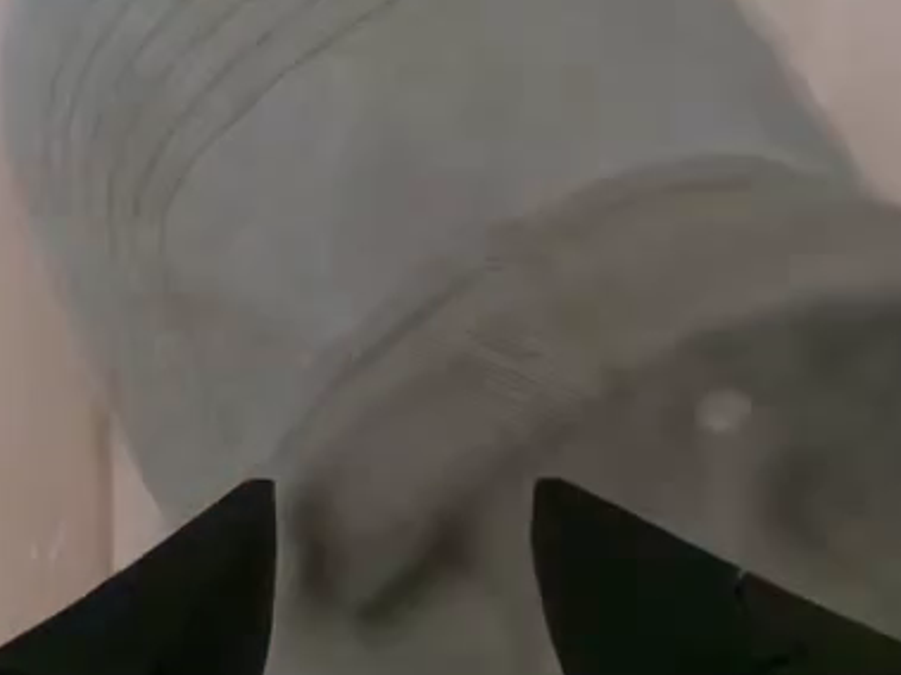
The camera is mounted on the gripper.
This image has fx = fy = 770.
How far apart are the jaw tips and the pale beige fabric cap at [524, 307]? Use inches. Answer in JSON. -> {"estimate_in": 2.2}
